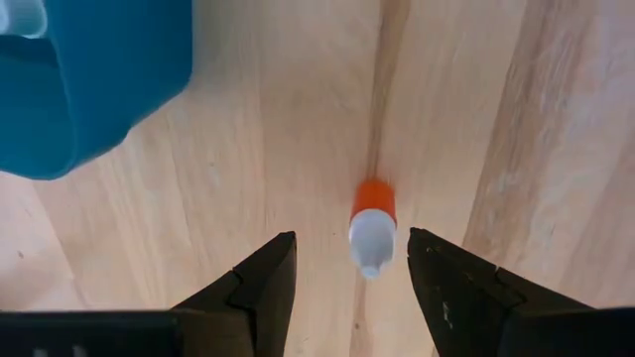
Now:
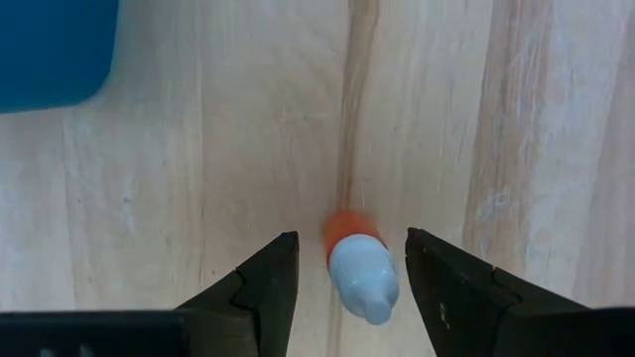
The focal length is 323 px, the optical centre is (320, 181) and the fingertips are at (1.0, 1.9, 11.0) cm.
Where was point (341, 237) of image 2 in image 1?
[360, 208]
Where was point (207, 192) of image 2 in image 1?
[267, 160]
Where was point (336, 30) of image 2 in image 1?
[369, 29]
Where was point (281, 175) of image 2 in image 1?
[322, 149]
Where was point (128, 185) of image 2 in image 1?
[211, 153]
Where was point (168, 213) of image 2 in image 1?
[240, 174]
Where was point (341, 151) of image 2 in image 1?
[371, 133]
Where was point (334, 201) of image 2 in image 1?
[364, 171]
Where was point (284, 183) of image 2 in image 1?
[325, 156]
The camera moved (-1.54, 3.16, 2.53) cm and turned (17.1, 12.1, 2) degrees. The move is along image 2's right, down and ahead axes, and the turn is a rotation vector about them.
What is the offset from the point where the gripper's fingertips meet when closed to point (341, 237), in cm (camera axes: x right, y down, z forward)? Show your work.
Same point in image 1: (360, 208)
Lens distortion: small
With the camera's turn undone = (360, 208) rotated by (-17.1, -12.1, -2) degrees = (294, 310)
Shift in y = 310 - 237 = 73 px
Pixels from centre = 310 - 181 = 129 px
Depth = (focal length · move down - pixels from centre · move ahead) / shift = (323 · 3.16 - 129 · 2.53) / 73 = (1020.68 - 326.37) / 73 = 694.31 / 73 = 9.5 cm
Right of the camera = (x - centre x) · depth / focal length = (341 - 320) · 9.5 / 323 = 0.6 cm
Down from the camera = (y - centre y) · depth / focal length = (237 - 181) · 9.5 / 323 = 1.6 cm
From the fingertips = (right, down, depth) - fingertips = (0.6, 1.6, 9.5) - (1.0, 1.9, 11.0) = (-0.4, -0.3, -1.5) cm
Between the fingers? yes
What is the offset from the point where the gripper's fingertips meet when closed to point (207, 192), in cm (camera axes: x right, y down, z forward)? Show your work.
Same point in image 1: (267, 160)
Lens distortion: small
With the camera's turn undone = (267, 160) rotated by (-17.1, -12.1, -2) degrees = (191, 263)
Shift in y = 263 - 192 = 71 px
Pixels from centre = 263 - 181 = 82 px
Depth = (focal length · move down - pixels from centre · move ahead) / shift = (323 · 3.16 - 82 · 2.53) / 71 = (1020.68 - 207.46) / 71 = 813.22 / 71 = 11.5 cm
Right of the camera = (x - centre x) · depth / focal length = (207 - 320) · 11.5 / 323 = -4.0 cm
Down from the camera = (y - centre y) · depth / focal length = (192 - 181) · 11.5 / 323 = 0.4 cm
From the fingertips = (right, down, depth) - fingertips = (-4.0, 0.4, 11.5) - (1.0, 1.9, 11.0) = (-5.0, -1.5, 0.5) cm
Between the fingers? no
